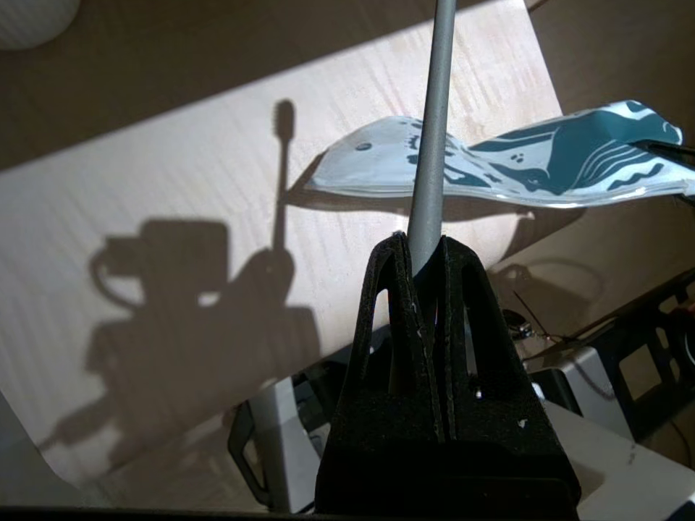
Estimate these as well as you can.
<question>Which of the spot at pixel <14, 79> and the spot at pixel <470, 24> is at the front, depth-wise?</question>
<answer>the spot at pixel <14, 79></answer>
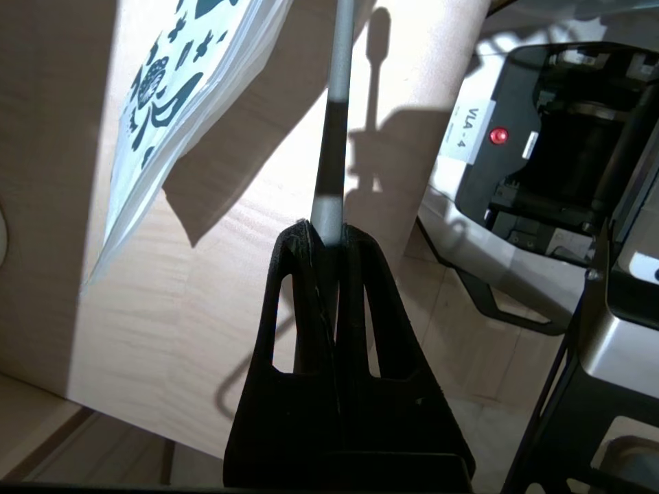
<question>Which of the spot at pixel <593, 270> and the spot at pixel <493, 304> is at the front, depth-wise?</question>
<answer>the spot at pixel <593, 270></answer>
